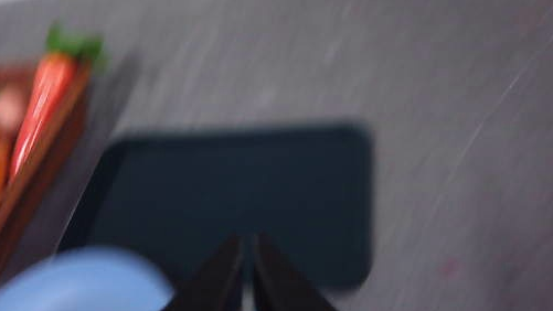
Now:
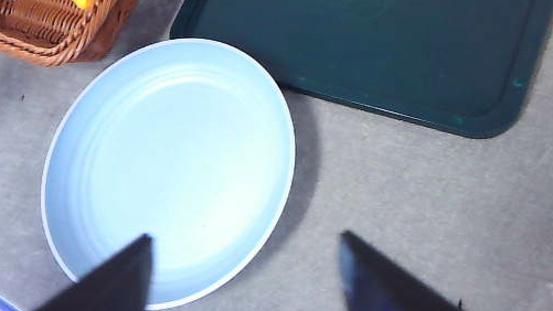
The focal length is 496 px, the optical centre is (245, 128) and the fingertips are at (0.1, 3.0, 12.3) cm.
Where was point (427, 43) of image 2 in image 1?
[286, 222]
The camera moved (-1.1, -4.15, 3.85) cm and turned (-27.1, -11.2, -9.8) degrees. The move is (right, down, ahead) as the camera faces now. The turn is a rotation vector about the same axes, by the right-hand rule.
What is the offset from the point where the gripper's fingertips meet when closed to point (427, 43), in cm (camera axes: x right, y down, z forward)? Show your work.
Match in image 1: (286, 222)
Lens distortion: small
Without the rotation = (286, 222) rotated by (27.1, 11.2, 9.8) degrees = (393, -3)
Parallax in y = -3 - 43 = -46 px
Pixels from centre = -3 - 128 = -131 px
Depth = (focal length · move down - pixels from centre · move ahead) / parallax = (496 · (-4.15) - (-131) · 3.85) / (-46) = (-2058.4 - (-504.35)) / (-46) = -1554.05 / (-46) = 33.8 cm
Right of the camera = (x - centre x) · depth / focal length = (427 - 245) · 33.8 / 496 = 12.4 cm
Down from the camera = (y - centre y) · depth / focal length = (43 - 128) · 33.8 / 496 = -5.8 cm
Offset = (right, down, depth) - fingertips = (12.4, -5.8, 33.8) - (0.1, 3.0, 12.3) = (12.3, -8.8, 21.5) cm
Is that point where the fingertips would close? no
